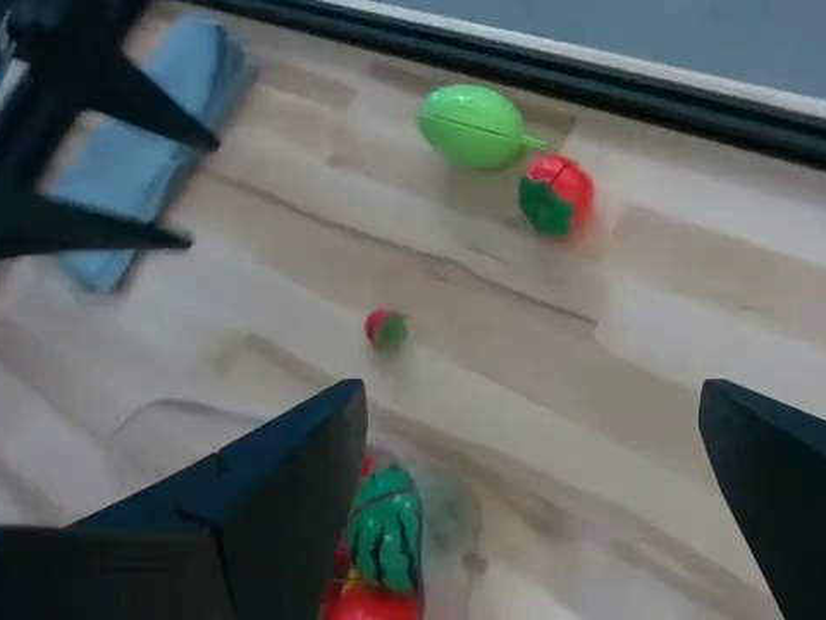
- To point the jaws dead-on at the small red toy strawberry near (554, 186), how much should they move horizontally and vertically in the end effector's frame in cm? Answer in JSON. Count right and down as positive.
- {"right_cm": 2.1, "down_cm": -0.9}
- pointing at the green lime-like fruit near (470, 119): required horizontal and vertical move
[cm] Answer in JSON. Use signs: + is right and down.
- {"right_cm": -2.7, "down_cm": -4.3}
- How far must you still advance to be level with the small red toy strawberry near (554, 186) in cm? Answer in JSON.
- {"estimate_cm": 21.7}
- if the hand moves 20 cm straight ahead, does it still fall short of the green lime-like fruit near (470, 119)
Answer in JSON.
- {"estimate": true}
